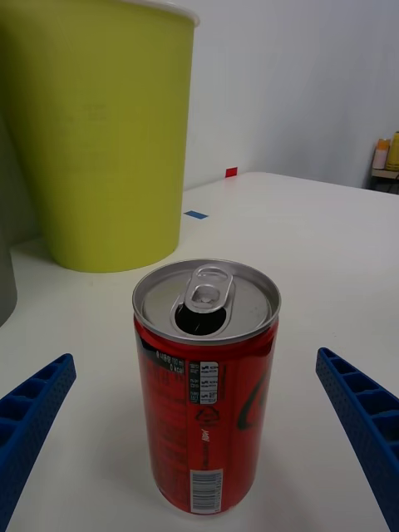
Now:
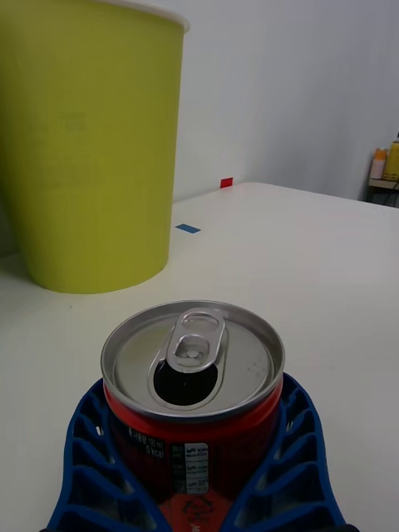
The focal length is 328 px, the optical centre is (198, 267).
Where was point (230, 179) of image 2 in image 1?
[235, 169]
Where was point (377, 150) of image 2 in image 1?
[380, 140]
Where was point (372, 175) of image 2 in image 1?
[375, 166]
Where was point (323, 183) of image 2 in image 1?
[326, 173]
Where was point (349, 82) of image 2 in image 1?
[352, 72]
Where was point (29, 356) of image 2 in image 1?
[58, 324]
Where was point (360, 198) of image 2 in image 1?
[363, 186]
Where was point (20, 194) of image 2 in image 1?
[45, 180]
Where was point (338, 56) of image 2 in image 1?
[341, 47]
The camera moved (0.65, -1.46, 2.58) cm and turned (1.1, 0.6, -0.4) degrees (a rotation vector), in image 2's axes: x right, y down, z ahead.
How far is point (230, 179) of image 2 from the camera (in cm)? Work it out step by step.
Match in image 1: (235, 169)
Lens distortion: small
Corrected for the turn = (235, 169) rotated by (-1.1, -0.6, 0.4) degrees = (232, 176)
Parallax in y = 176 - 179 = -3 px, too small to triangulate
Depth by eye ≈ 69.2 cm
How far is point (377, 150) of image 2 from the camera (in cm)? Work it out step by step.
Match in image 1: (380, 140)
Lens distortion: small
Corrected for the turn = (380, 140) rotated by (-1.1, -0.6, 0.4) degrees = (375, 149)
Parallax in x = 375 - 377 = -2 px, too small to triangulate
Depth by eye ≈ 141.4 cm
